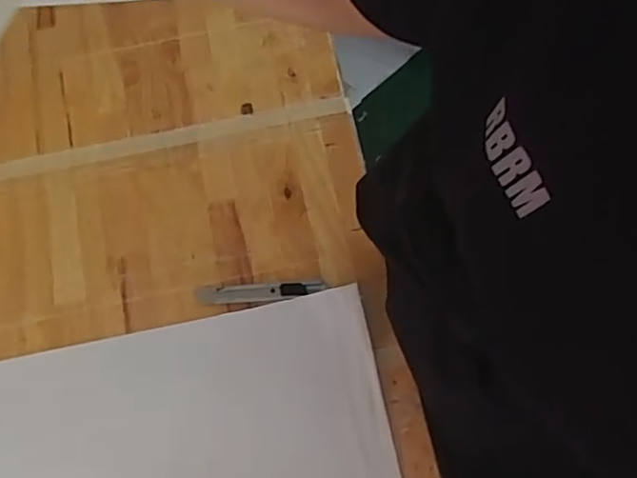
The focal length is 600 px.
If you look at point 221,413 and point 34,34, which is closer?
point 221,413

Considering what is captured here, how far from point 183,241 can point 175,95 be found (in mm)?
196

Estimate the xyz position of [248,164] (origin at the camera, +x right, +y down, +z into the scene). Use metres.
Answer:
(-0.088, -0.093, 0.747)

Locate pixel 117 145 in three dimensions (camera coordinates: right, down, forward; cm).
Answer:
(-25.2, -11.8, 74.9)

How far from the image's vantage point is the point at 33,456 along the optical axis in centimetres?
63.7

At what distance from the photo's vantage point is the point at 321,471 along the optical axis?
2.129 ft

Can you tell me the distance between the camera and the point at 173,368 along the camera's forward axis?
663mm

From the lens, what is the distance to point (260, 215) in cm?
73.1

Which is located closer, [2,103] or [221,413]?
[221,413]

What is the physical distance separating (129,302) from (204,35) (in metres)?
0.363

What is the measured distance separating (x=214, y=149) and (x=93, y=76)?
19.4 centimetres

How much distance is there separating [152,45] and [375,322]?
18.34 inches

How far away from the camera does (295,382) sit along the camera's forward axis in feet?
2.216

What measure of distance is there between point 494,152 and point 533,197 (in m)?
0.031

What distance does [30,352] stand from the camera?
0.681 metres

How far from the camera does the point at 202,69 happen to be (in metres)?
0.779

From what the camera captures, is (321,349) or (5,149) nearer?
(321,349)

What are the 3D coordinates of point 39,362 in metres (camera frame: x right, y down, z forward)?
(-0.315, 0.139, 0.674)

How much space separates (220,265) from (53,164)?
251mm

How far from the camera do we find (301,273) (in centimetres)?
70.2

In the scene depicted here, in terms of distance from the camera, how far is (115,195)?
0.733 meters
